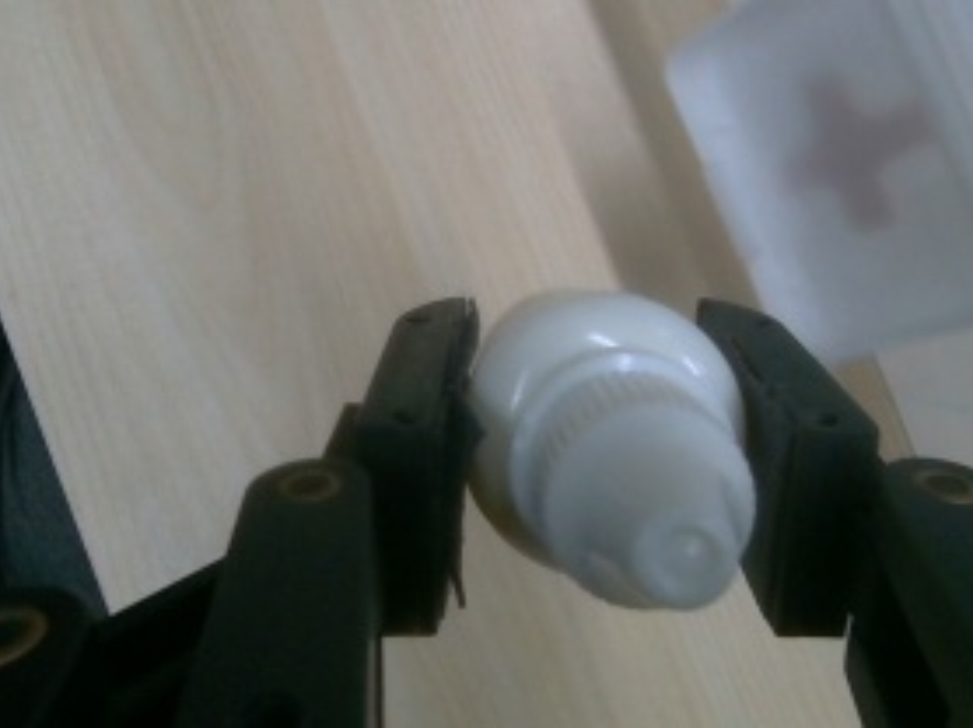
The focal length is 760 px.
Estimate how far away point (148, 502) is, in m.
0.201
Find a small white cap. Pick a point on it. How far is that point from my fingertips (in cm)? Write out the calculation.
Where the fingertips would meet: at (570, 352), depth ~ 11.2 cm
Small white cap: at (631, 488), depth ~ 6.8 cm
Ahead = object depth - fingertip depth = 6.8 - 11.2 = -4.4 cm
Right of the fingertips ~ 0.2 cm
Down from the fingertips ~ 1.0 cm
Total distance = sqrt(ahead**2 + right**2 + down**2) = sqrt((-4.4)**2 + 0.2**2 + 1.0**2) = 4.5 cm
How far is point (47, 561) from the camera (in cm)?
30.0
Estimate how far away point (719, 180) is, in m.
0.152
